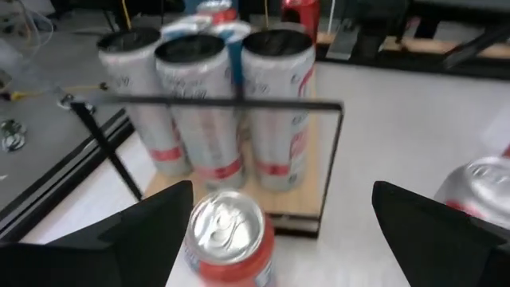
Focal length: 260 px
### If a sonar at the camera pinged, whose echo would come back first, the orange can located at 229,239 or the red can located at 295,11?
The orange can.

### Starting a slow downward pan at the top of the picture, which would a viewer see before the other: the silver can located at 279,51 or the orange can located at 229,239?
The silver can.

### If a horizontal line sweeps down the photo from its top edge, which would it touch first, the orange can located at 229,239 or the red can located at 295,11?
The red can.

